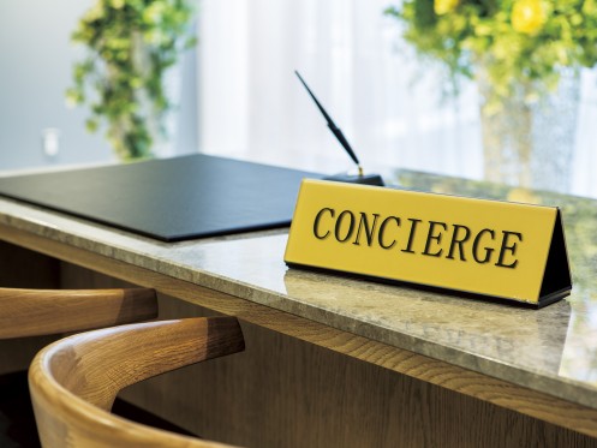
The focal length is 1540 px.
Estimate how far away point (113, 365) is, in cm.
142.8
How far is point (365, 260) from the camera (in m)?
1.50
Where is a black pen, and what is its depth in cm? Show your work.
Position in the image: (333, 126)
Endpoints: (296, 70), (362, 174)
Apparent span = √((362 - 296)² + (174 - 70)²) = 123 px
Physical span ≈ 14.3 cm
Depth = focal length × physical span / apparent span = 1540 × 14.3 / 123 = 179.0 cm
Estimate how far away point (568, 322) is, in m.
1.37
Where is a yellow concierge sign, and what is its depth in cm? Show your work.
Position in the image: (431, 239)
Endpoints: (294, 220), (566, 261)
Apparent span = √((566 - 294)² + (261 - 220)²) = 275 px
Physical span ≈ 25.9 cm
Depth = focal length × physical span / apparent span = 1540 × 25.9 / 275 = 145.0 cm
